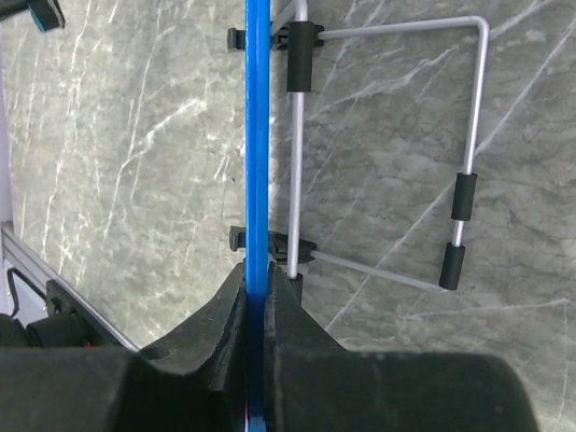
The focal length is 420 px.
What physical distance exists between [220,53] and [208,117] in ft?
0.18

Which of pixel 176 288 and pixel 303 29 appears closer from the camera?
pixel 303 29

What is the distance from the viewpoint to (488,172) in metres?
0.23

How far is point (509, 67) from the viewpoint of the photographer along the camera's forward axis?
21.9 centimetres

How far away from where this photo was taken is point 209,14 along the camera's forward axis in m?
0.34

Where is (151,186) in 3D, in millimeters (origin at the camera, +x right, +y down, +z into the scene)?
(-142, -30, 434)

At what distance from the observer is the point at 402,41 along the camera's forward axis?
250 mm

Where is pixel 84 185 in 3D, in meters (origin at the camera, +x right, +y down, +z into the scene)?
(-0.258, -0.038, 0.525)

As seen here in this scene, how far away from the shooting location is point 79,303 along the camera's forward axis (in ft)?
1.92

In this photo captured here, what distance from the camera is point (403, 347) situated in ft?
0.93

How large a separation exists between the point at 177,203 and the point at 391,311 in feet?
0.76

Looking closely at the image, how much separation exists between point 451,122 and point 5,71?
0.66 meters

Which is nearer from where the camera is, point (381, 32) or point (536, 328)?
point (536, 328)

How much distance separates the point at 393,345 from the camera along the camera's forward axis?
289 mm

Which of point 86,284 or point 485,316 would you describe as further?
point 86,284

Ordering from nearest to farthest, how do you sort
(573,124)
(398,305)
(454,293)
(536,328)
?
(573,124) → (536,328) → (454,293) → (398,305)

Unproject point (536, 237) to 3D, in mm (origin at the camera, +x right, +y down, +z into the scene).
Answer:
(131, 11, 224)

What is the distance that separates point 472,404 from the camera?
0.103 feet

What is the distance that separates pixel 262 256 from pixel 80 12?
1.563 feet

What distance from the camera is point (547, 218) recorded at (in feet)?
0.72

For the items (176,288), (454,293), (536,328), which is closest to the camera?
(536,328)

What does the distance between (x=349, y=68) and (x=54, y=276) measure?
572 millimetres

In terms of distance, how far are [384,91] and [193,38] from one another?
185 millimetres
